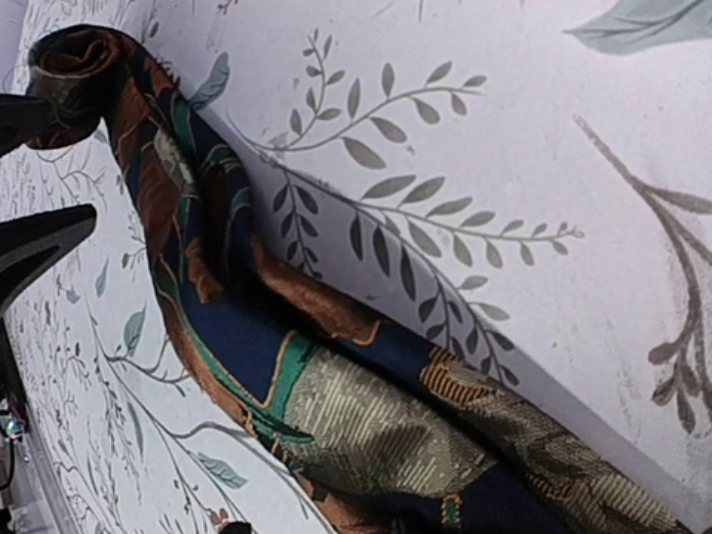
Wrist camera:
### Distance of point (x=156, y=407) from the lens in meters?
0.181 m

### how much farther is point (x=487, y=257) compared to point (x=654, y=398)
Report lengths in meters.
0.020 m

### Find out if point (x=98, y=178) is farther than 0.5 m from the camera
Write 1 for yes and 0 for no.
0

